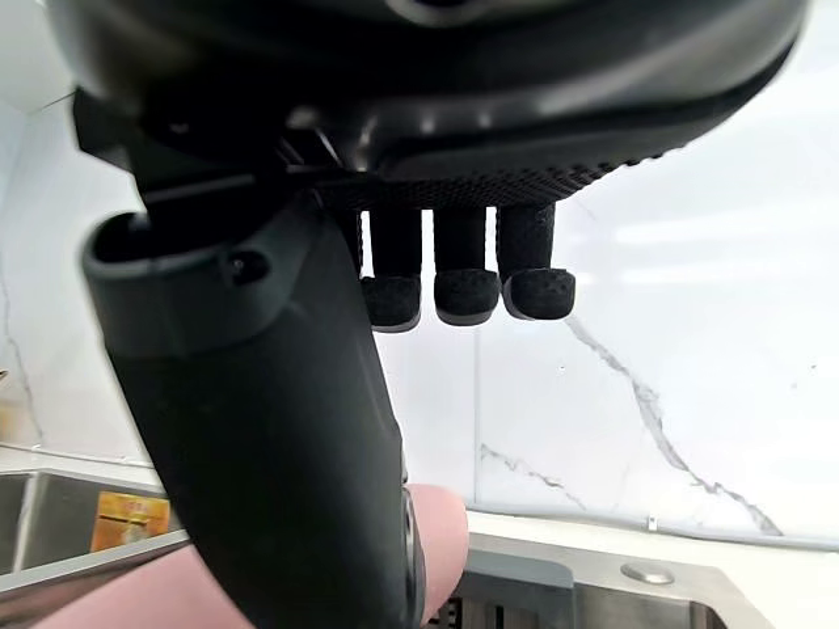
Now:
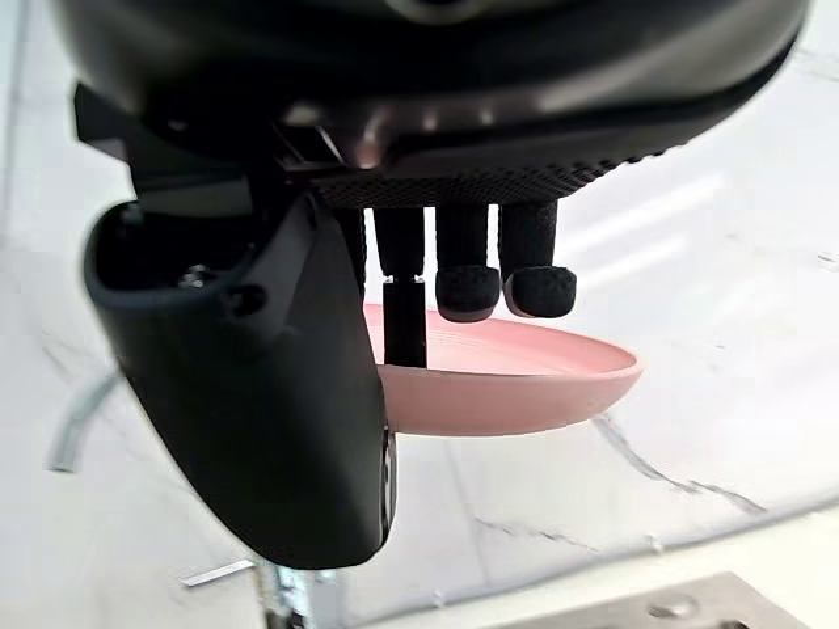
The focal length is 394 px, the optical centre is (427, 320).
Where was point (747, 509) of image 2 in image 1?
[763, 526]
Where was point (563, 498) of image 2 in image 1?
[573, 453]
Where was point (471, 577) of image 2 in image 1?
[461, 490]
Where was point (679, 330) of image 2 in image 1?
[766, 329]
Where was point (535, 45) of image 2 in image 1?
on the gripper
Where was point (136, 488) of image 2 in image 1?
hidden
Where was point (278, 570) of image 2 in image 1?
hidden
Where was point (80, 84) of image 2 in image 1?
on the gripper
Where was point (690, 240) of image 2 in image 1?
[819, 235]
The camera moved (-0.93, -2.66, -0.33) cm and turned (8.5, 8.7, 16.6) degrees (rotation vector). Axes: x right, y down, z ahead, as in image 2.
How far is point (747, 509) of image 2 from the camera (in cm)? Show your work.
Same point in image 1: (763, 526)
Lens distortion: small
With the camera's turn undone = (763, 526) rotated by (-8.5, -8.7, -16.6) degrees = (738, 480)
Shift in y = 480 - 509 = -29 px
Pixels from centre = 480 - 320 = 160 px
Depth = (focal length * move down - pixels from centre * move ahead) / shift = (394 * (-2.66) - 160 * (-0.33)) / (-29) = (-1048.04 - (-52.8)) / (-29) = -995.24 / (-29) = 34.3 cm
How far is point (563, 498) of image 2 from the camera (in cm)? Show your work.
Same point in image 1: (573, 453)
Lens distortion: small
With the camera's turn undone = (573, 453) rotated by (-8.5, -8.7, -16.6) degrees = (554, 472)
Shift in y = 472 - 498 = -26 px
Pixels from centre = 472 - 320 = 152 px
Depth = (focal length * move down - pixels from centre * move ahead) / shift = (394 * (-2.66) - 152 * (-0.33)) / (-26) = (-1048.04 - (-50.16)) / (-26) = -997.88 / (-26) = 38.4 cm
